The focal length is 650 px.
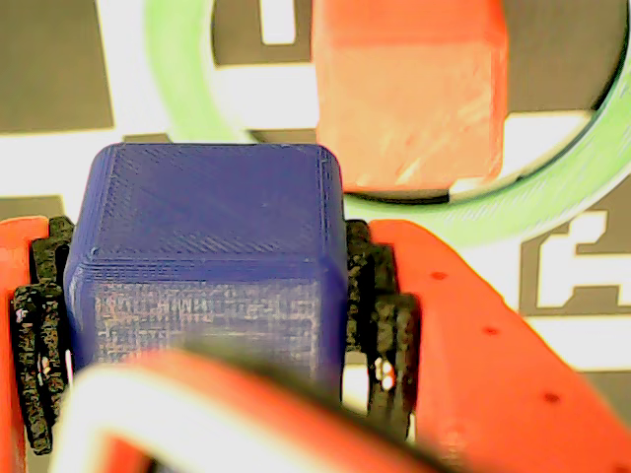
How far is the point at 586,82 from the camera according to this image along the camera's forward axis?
120 mm

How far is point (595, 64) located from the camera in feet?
0.39

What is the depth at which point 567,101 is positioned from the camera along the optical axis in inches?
4.81

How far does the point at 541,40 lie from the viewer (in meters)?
0.12

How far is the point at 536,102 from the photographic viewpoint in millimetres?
122

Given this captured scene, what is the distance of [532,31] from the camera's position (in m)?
0.12
